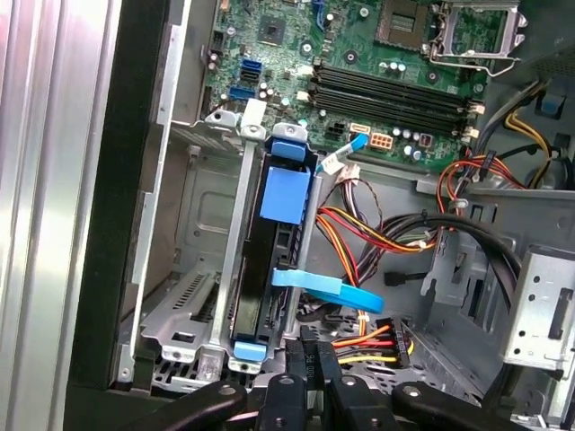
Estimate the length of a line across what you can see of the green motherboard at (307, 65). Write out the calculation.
True span ≈ 24.2 cm
Endpoints: (210, 49), (483, 96)
Span in pixels = √((483 - 210)² + (96 - 49)²) = 277 px
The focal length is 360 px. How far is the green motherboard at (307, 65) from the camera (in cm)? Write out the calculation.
Distance from the camera = focal length × true span / span in pixels = 360 × 24.2 / 277 = 31.5 cm
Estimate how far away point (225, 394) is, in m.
0.102
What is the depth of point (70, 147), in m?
0.324
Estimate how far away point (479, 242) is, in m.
0.262
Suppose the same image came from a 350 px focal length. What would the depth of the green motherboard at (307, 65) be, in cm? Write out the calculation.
Distance from the camera = focal length × true span / span in pixels = 350 × 24.2 / 277 = 30.6 cm
